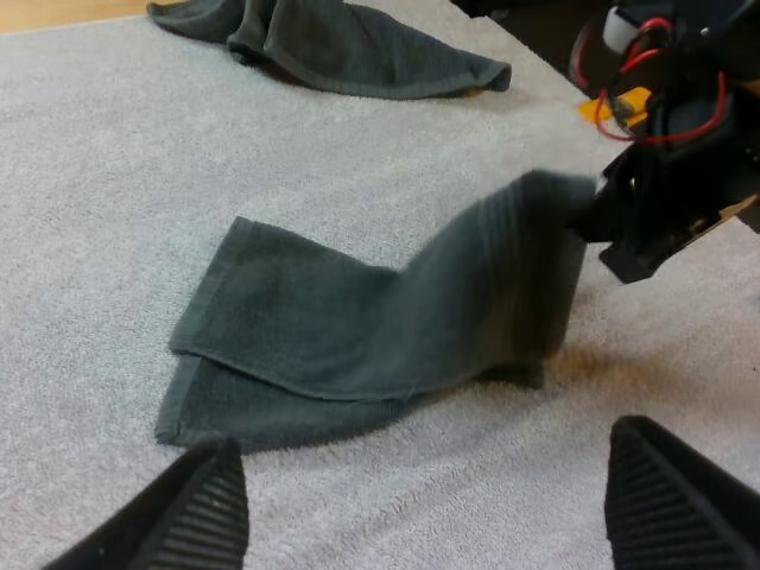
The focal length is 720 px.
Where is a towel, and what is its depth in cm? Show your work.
Pixel: (358, 322)
Endpoints: (169, 347), (577, 282)
Apparent size = sqrt((577 - 169)**2 + (347 - 282)**2) = 413 px
Real size ~ 25.7 cm
Distance = focal length * real size / apparent size = 720 * 25.7 / 413 = 44.8 cm
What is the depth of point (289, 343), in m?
0.461
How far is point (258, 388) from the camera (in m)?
0.434
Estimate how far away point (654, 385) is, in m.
0.517
